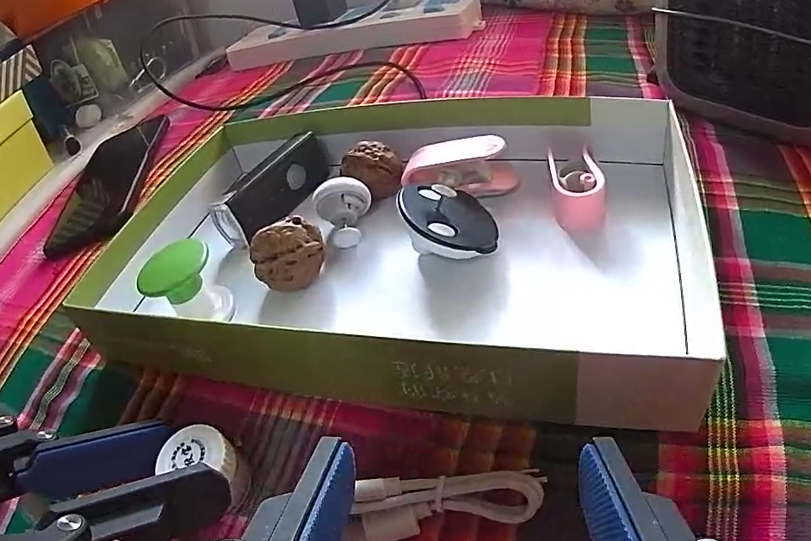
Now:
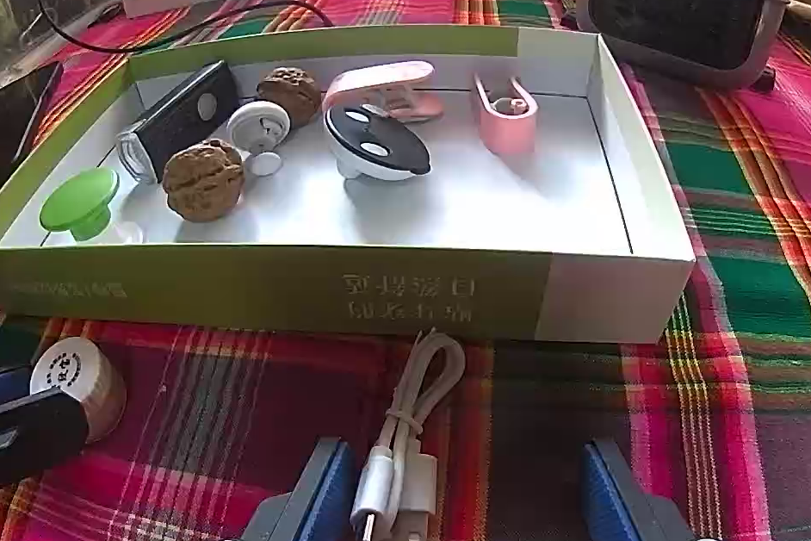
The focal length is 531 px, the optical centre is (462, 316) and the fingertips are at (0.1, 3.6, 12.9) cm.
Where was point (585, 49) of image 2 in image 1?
[657, 116]
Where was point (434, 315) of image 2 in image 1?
[478, 399]
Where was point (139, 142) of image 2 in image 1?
[230, 213]
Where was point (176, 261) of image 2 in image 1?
[252, 338]
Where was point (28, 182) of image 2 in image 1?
[128, 244]
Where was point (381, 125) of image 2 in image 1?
[451, 203]
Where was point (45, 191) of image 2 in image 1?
[142, 256]
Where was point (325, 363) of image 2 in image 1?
[382, 434]
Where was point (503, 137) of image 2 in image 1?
[570, 213]
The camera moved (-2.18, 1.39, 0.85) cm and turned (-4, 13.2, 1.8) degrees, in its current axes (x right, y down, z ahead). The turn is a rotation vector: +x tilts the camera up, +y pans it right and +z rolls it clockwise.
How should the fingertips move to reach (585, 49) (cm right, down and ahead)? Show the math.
Match in image 1: (657, 116)
Lens distortion: too large to triangulate
Estimated depth ≈ 21.6 cm
Right of the camera ≈ 5.6 cm
Down from the camera ≈ -12.2 cm
Offset = (right, down, depth) − fingertips = (5.6, -12.2, 21.6) − (0.1, 3.6, 12.9) = (5.5, -15.8, 8.7) cm
Between the fingers? no
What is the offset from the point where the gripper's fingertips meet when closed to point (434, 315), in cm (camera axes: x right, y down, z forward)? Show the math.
Match in image 1: (478, 399)
Lens distortion: small
Without the rotation = (478, 399) rotated by (4, -13.2, -1.8) degrees = (357, 364)
Disparity in x = 357 − 434 = -77 px
Pixels from centre = 357 − 462 = -105 px
Depth = (focal length × move right − pixels from centre × move ahead) / disparity = (531 × (-2.18) − (-105) × 0.85) / (-77) = (-1157.58 − (-89.25)) / (-77) = -1068.33 / (-77) = 13.9 cm
Right of the camera = (x − centre x) × depth / focal length = (434 − 462) × 13.9 / 531 = -0.7 cm
Down from the camera = (y − centre y) × depth / focal length = (315 − 316) × 13.9 / 531 = 0.0 cm
Offset = (right, down, depth) − fingertips = (-0.7, 0.0, 13.9) − (0.1, 3.6, 12.9) = (-0.8, -3.6, 1.0) cm
Between the fingers? no
